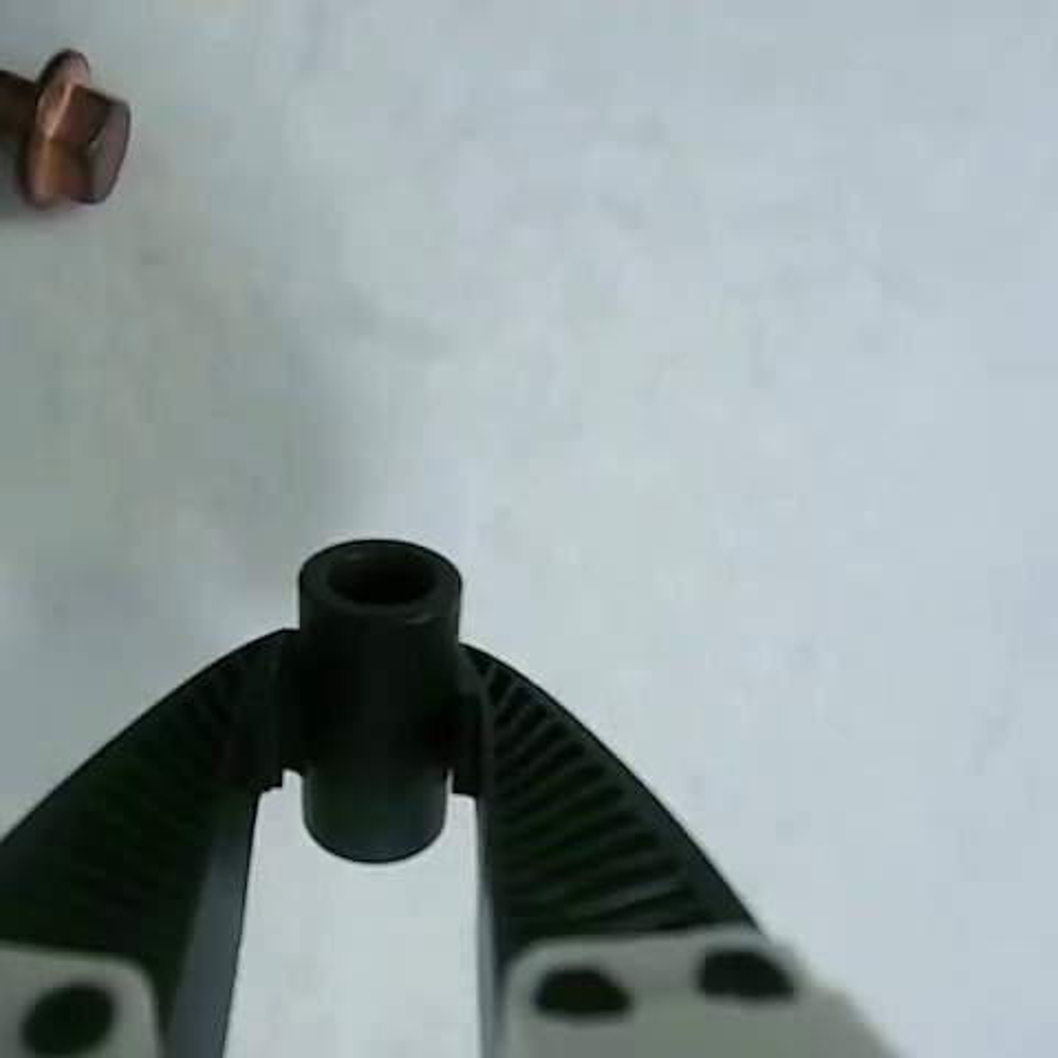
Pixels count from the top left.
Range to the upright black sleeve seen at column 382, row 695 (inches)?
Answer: About 4.5 in.
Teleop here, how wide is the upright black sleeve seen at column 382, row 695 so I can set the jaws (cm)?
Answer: About 2.1 cm.
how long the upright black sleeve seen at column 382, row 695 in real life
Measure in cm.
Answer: About 4.1 cm.
